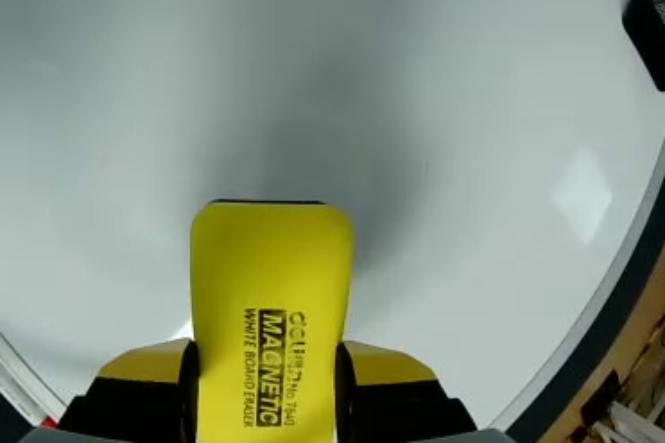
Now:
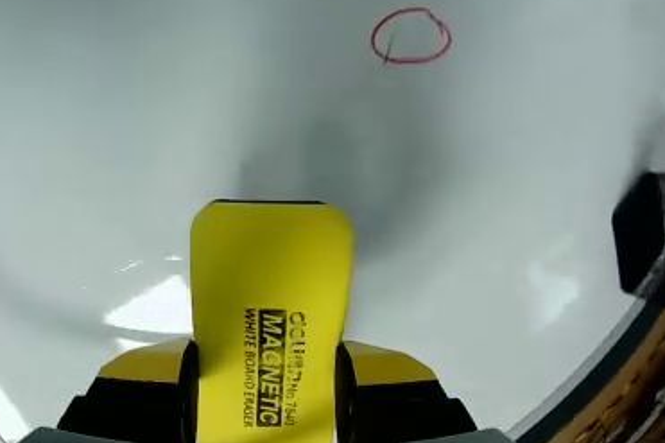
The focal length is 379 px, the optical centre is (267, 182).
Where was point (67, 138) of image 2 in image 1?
[128, 24]
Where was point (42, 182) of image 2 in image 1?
[106, 71]
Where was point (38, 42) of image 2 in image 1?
out of view
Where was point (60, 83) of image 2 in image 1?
out of view
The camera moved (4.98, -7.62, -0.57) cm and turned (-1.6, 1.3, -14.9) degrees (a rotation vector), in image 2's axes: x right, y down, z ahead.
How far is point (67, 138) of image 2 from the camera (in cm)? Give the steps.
In image 1: (128, 24)
Lens distortion: too large to triangulate
Estimated depth ≈ 16.8 cm
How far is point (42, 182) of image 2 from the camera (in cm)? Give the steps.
In image 1: (106, 71)
Lens distortion: too large to triangulate
Estimated depth ≈ 16.7 cm
